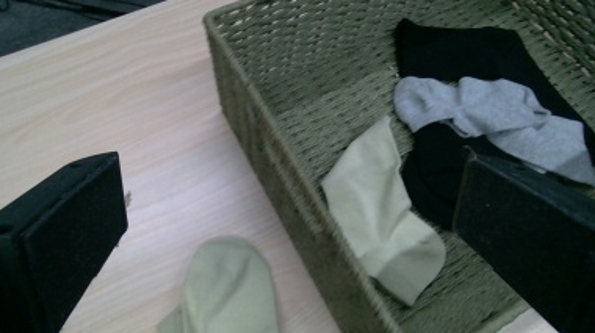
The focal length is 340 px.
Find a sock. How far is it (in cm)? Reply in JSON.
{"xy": [396, 246], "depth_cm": 29.2}
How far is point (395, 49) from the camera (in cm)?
38.4
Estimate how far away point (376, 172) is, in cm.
30.9
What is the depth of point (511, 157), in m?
0.319
